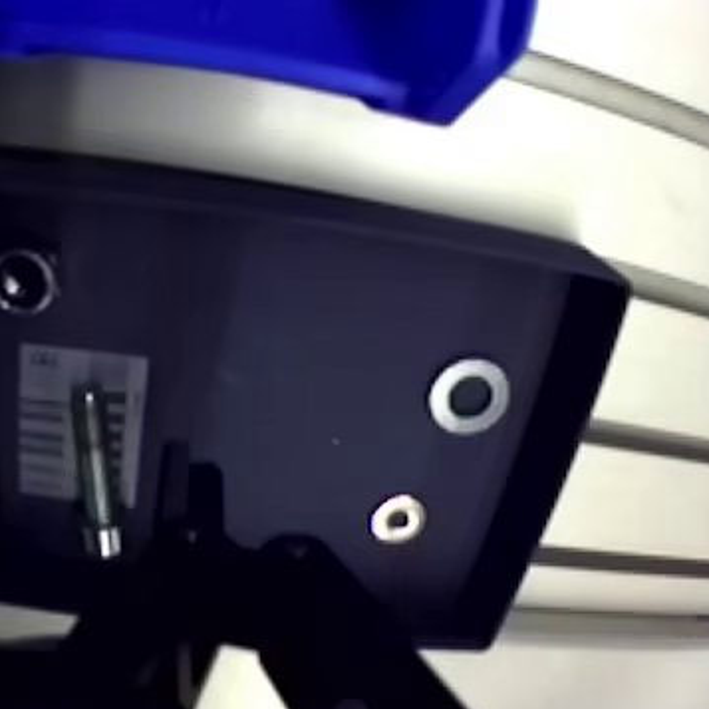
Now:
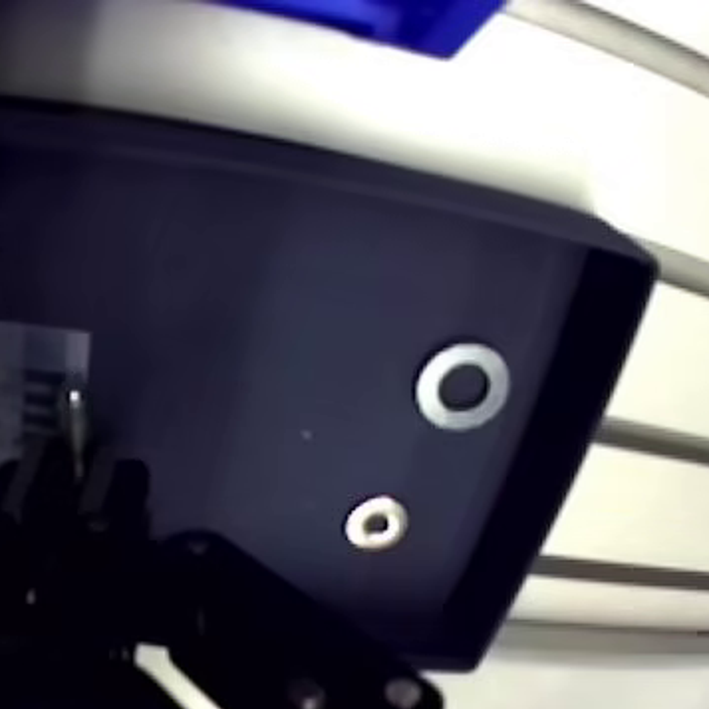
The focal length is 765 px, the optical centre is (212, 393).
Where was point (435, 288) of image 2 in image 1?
[443, 313]
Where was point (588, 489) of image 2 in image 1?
[583, 486]
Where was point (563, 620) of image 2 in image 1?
[566, 606]
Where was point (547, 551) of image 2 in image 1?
[547, 542]
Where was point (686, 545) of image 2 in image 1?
[678, 535]
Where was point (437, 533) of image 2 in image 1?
[451, 528]
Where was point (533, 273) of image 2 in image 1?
[526, 297]
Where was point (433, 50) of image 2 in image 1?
[436, 119]
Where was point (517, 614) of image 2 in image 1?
[522, 601]
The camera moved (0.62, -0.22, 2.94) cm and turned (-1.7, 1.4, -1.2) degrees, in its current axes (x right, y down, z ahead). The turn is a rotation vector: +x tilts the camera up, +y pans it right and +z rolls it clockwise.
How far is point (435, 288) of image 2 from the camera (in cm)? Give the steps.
In image 1: (443, 313)
Lens distortion: too large to triangulate
Estimated depth ~ 16.8 cm
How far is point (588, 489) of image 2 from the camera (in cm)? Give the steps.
In image 1: (583, 486)
Lens distortion: too large to triangulate
Estimated depth ~ 20.3 cm
